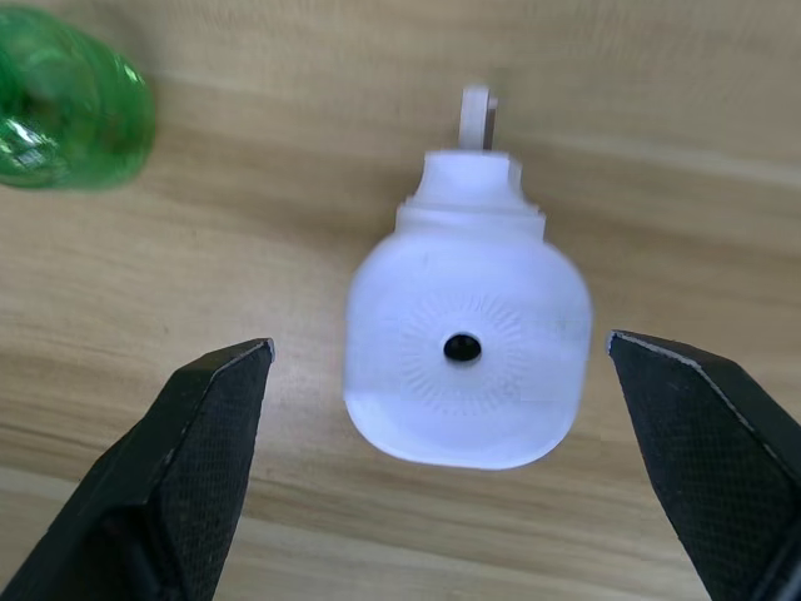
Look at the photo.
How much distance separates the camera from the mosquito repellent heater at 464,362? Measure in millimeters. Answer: 101 millimeters.
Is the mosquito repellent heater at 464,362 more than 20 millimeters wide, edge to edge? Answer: Yes.
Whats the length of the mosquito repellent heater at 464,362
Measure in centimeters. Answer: 9.3 centimeters.
